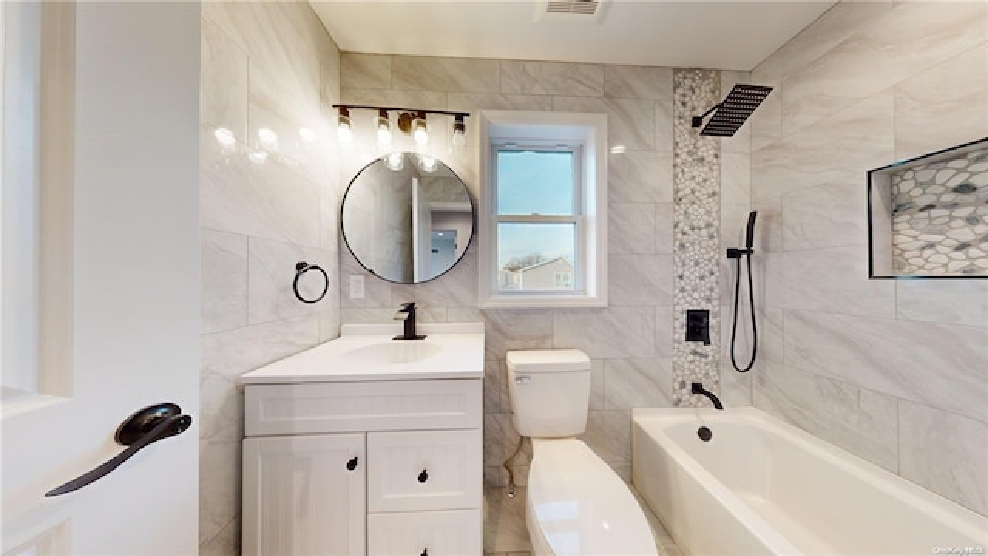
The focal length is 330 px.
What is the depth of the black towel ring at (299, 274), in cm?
133.3
